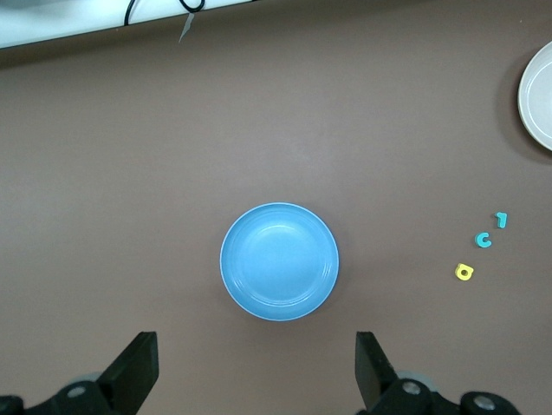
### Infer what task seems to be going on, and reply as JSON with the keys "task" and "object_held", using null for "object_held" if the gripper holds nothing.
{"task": "possibly tabletop pick-and-place with small letters and dishes", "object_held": null}

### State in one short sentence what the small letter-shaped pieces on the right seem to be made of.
They seem to be made of coloured plastic or foam.

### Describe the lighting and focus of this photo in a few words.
Soft, slightly dim lighting; mostly sharp focus

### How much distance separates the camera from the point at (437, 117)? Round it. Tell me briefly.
Estimated at 56 cm.

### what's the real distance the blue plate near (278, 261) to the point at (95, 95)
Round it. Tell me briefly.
They're about 44 cm apart.

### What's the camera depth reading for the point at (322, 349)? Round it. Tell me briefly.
About 58 cm.

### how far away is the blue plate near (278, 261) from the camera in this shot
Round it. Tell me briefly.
It's 57 cm away.

